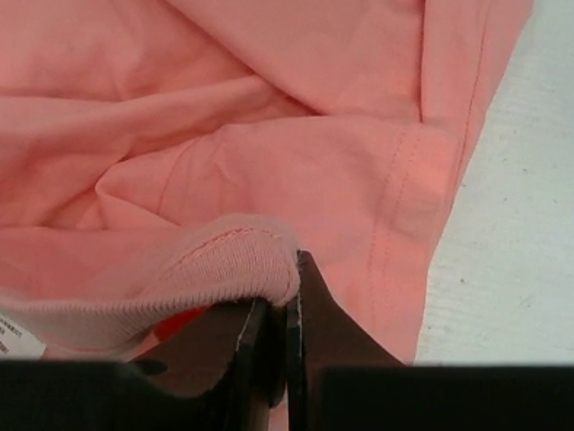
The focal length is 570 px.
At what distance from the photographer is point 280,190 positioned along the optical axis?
8.98 inches

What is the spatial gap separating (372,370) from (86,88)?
0.23 m

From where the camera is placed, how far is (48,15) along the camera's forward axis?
22.2 cm

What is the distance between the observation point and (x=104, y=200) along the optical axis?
0.23m

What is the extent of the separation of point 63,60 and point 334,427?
0.746 feet

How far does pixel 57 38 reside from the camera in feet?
0.74

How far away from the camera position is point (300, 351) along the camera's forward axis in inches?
3.36

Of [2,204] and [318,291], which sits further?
[2,204]

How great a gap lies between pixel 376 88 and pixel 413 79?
1.6 centimetres

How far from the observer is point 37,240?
24.0 centimetres

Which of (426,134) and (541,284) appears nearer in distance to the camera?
(426,134)

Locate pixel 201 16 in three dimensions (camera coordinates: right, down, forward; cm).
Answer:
(-3.3, -7.7, 21.9)

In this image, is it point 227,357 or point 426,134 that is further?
point 426,134

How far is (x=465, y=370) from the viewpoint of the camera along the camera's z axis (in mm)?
35

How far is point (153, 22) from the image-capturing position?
0.23 meters

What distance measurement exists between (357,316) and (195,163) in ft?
0.31

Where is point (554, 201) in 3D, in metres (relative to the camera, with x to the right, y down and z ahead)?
(0.124, -0.006, 0.258)

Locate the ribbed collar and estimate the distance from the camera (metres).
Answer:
(207,252), 0.126 metres
